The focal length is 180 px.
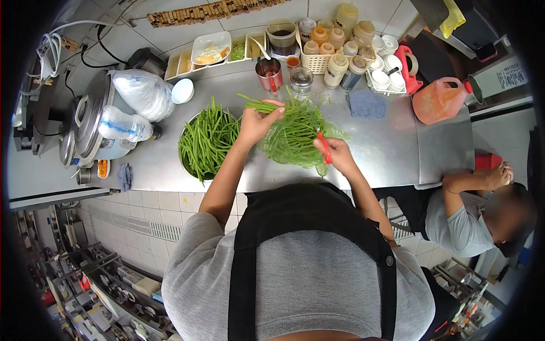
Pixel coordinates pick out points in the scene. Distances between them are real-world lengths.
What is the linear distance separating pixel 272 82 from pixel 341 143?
28.5 cm

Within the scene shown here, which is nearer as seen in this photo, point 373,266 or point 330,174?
point 373,266

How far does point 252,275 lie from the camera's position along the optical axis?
6.63 inches

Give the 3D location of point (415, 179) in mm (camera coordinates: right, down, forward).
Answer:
(567, 35, 544)

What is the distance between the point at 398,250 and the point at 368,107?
1.556 ft

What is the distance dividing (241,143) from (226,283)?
27.1 cm

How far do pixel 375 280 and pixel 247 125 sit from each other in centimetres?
35.4

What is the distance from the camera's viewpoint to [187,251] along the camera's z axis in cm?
21.1

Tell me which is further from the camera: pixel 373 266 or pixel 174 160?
pixel 174 160

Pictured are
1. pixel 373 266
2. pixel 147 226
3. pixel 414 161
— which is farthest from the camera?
pixel 147 226

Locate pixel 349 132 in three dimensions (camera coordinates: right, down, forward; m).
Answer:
(0.256, -0.135, 0.563)

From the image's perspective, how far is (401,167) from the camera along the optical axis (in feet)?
1.815

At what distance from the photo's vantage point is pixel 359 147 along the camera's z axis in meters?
0.564

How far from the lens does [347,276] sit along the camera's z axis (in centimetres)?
16.5

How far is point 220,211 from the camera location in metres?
0.383

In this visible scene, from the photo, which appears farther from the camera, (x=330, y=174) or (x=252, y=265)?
(x=330, y=174)

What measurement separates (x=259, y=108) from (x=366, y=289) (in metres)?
0.368

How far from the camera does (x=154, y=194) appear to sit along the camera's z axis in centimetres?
152.7

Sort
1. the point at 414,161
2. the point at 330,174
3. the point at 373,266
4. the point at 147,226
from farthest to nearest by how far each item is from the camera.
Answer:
the point at 147,226, the point at 330,174, the point at 414,161, the point at 373,266

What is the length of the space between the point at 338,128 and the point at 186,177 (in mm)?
594

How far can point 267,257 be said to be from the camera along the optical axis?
0.622 ft

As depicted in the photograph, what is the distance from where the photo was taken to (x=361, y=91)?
531 millimetres

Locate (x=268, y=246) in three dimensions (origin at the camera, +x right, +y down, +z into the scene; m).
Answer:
(-0.009, 0.094, 0.204)
